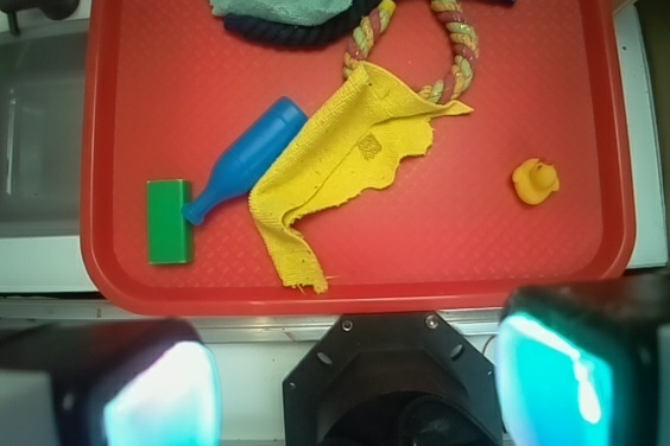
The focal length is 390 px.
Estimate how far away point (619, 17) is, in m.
0.306
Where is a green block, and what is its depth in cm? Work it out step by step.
Location: (169, 221)
Edges: (168, 181), (171, 265)
Apparent size = √((171 − 168)² + (265 − 181)²) = 84 px
Physical size ≈ 5.9 cm
Depth = focal length × physical size / apparent size = 390 × 5.9 / 84 = 27.4 cm
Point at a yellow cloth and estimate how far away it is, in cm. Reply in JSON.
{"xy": [339, 159], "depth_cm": 28.3}
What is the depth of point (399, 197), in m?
0.290
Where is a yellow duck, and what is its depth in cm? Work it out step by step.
Location: (535, 179)
Edges: (515, 193), (554, 168)
Apparent size = √((554 − 515)² + (193 − 168)²) = 46 px
Physical size ≈ 3.2 cm
Depth = focal length × physical size / apparent size = 390 × 3.2 / 46 = 27.1 cm
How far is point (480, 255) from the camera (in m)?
0.287
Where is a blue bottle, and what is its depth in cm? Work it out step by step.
Location: (246, 159)
Edges: (191, 223), (295, 104)
Apparent size = √((295 − 191)² + (223 − 104)²) = 158 px
Physical size ≈ 11.0 cm
Depth = focal length × physical size / apparent size = 390 × 11.0 / 158 = 27.2 cm
